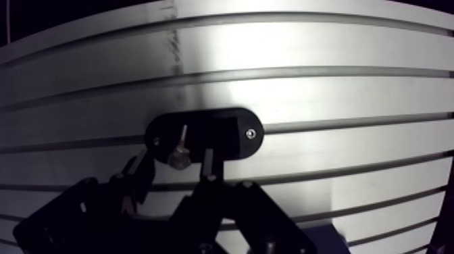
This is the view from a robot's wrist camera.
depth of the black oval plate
21.8 centimetres
